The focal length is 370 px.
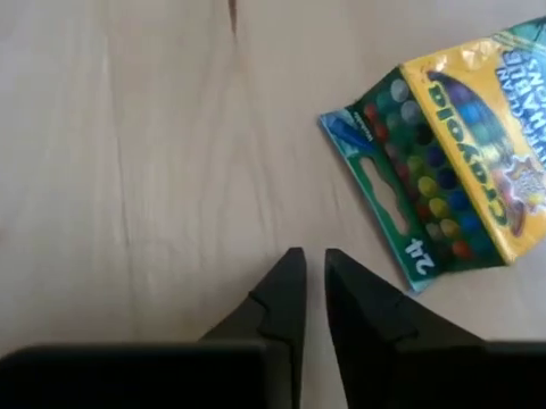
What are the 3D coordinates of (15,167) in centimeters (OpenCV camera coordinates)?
(-6.5, -0.9, 9.5)

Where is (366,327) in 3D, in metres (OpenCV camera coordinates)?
(0.018, 0.024, 0.070)

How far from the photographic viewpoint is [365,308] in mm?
70

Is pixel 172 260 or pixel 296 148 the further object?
pixel 296 148

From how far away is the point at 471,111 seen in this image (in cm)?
11.8

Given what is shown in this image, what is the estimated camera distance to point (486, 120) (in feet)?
0.39

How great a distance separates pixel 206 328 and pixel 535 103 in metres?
0.14

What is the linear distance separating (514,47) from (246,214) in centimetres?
11.9

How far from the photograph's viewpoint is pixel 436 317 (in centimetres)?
6.6

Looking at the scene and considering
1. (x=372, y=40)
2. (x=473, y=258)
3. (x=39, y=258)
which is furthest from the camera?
(x=372, y=40)

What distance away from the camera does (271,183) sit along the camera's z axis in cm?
11.8

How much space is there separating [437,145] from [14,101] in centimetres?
12.1

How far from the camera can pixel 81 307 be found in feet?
0.30

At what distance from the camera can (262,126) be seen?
0.399ft

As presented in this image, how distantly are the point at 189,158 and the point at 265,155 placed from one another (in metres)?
0.02

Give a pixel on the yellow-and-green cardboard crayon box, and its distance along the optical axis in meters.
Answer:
[479,135], 0.117 meters

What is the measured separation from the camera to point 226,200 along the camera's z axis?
0.11 metres
